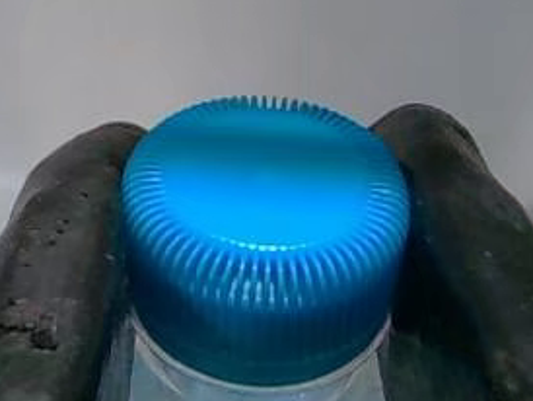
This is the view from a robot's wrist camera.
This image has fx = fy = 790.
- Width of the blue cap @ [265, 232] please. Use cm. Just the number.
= 2.6
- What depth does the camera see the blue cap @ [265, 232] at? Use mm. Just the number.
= 72
